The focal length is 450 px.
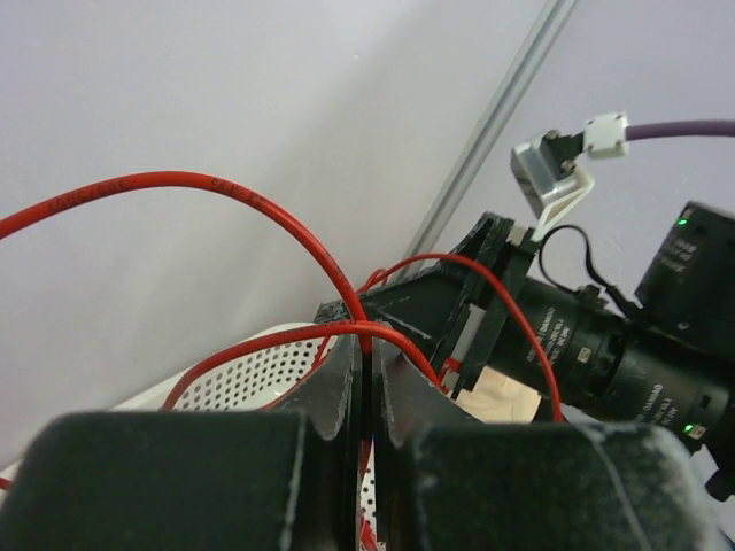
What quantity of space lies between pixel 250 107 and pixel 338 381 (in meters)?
0.235

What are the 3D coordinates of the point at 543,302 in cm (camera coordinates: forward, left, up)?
(22.9, -8.7, -1.3)

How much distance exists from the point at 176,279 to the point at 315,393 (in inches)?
10.42

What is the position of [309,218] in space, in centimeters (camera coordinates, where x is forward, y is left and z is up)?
(41.8, 6.0, 5.5)

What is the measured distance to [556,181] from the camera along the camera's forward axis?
0.238m

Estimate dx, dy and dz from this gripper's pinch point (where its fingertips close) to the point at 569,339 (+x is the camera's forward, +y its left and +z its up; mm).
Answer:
(71, -98, -12)

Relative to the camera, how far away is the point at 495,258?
23.3 centimetres

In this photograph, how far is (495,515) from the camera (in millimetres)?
29

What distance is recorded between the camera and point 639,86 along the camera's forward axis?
1.808 ft

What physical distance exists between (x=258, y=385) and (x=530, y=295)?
1.087 feet

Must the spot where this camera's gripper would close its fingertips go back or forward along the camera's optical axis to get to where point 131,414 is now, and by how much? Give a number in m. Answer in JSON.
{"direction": "back", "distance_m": 0.115}

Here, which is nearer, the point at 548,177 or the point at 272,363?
the point at 548,177

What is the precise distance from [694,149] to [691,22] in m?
0.143

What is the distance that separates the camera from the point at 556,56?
0.587 m

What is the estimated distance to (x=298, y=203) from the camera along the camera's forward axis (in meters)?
0.387

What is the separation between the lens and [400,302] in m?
0.259

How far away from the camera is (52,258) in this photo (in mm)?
230

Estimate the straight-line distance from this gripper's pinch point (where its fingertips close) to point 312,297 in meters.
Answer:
0.391

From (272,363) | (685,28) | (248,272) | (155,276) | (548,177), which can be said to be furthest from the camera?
(685,28)

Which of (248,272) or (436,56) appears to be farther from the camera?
(436,56)

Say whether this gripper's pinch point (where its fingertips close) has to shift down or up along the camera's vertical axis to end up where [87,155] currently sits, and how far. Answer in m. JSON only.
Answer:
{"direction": "up", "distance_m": 0.077}

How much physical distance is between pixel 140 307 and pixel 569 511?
0.326 meters

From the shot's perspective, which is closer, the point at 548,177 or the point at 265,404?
the point at 548,177

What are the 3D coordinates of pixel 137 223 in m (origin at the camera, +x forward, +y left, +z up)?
(0.261, 0.138, 0.032)

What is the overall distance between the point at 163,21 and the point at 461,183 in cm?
51.7

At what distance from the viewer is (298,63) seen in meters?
0.288

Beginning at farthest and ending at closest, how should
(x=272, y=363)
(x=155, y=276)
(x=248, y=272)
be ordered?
(x=272, y=363) > (x=248, y=272) > (x=155, y=276)
